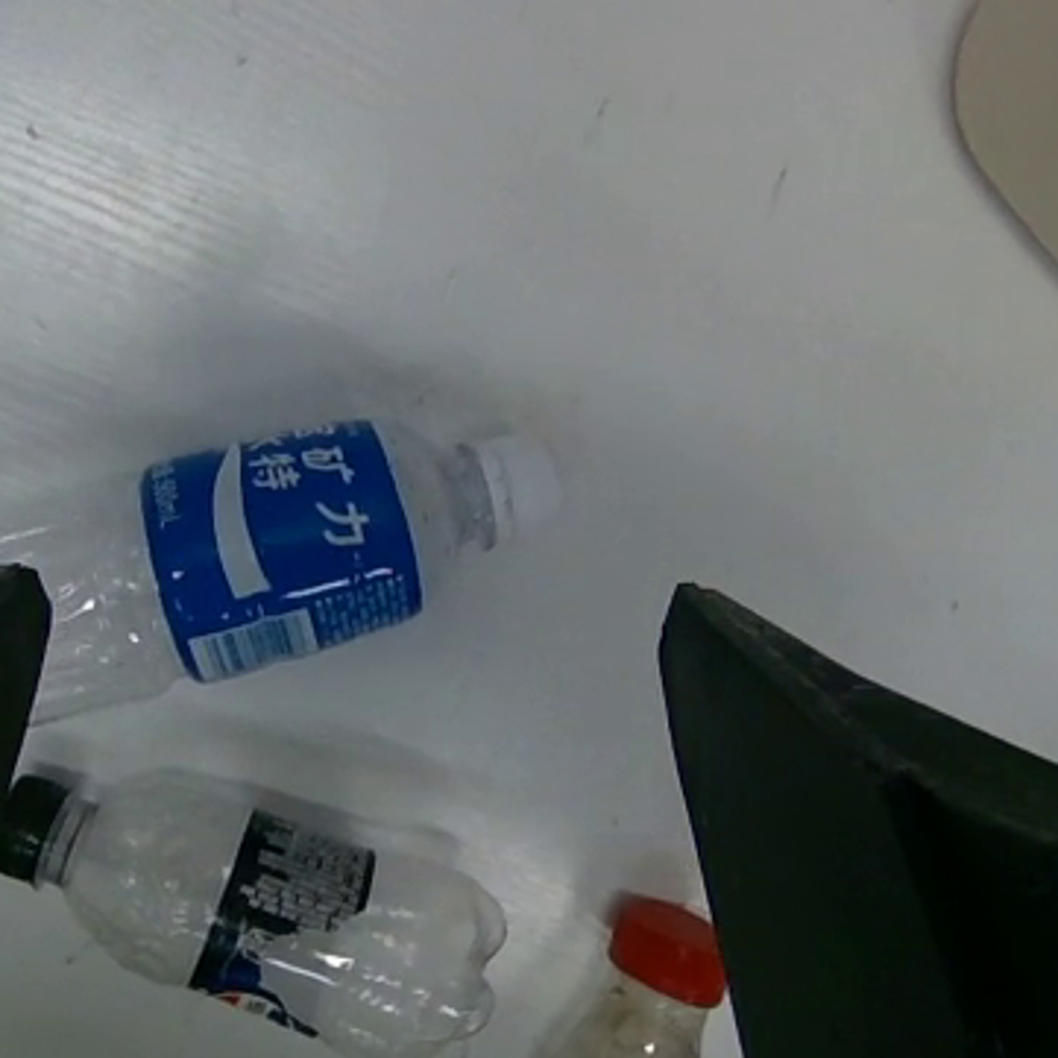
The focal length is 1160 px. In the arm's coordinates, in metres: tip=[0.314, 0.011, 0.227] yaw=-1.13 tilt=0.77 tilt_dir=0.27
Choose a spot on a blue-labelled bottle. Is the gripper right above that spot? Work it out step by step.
Blue-labelled bottle: at (241, 558)
Going straight down, the gripper lands at: (270, 454)
Offset right in the image ≈ -0.008 m
Offset up in the image ≈ -0.026 m
Image right, in the arm's axes = (cos(yaw), sin(yaw)) = (cos(-1.13), sin(-1.13)) = (0.427, -0.904)
Image up, in the arm's axes = (-sin(yaw), cos(yaw)) = (0.904, 0.427)
Move = offset right × image right + offset up × image up = -0.008 × (0.427, -0.904) + (-0.026) × (0.904, 0.427) = (-0.027, -0.004) m
Goal = tip + move = (0.314, 0.011) + (-0.027, -0.004) = (0.287, 0.007) m
Distance to move = √((-0.027)² + (-0.004)²) = 0.027 m
Lined up (within 0.02 m)? 0.027 ≥ 0.02, so no
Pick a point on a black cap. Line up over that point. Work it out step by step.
Black cap: at (27, 830)
Going straight down, the gripper lands at: (270, 454)
Offset right in the image ≈ -0.071 m
Offset up in the image ≈ -0.116 m
Image right, in the arm's axes = (cos(yaw), sin(yaw)) = (cos(-1.13), sin(-1.13)) = (0.427, -0.904)
Image up, in the arm's axes = (-sin(yaw), cos(yaw)) = (0.904, 0.427)
Move = offset right × image right + offset up × image up = -0.071 × (0.427, -0.904) + (-0.116) × (0.904, 0.427) = (-0.135, 0.015) m
Goal = tip + move = (0.314, 0.011) + (-0.135, 0.015) = (0.179, 0.026) m
Distance to move = √((-0.135)² + 0.015²) = 0.136 m
Lined up before the move (within 0.02 m)? 0.136 ≥ 0.02, so no
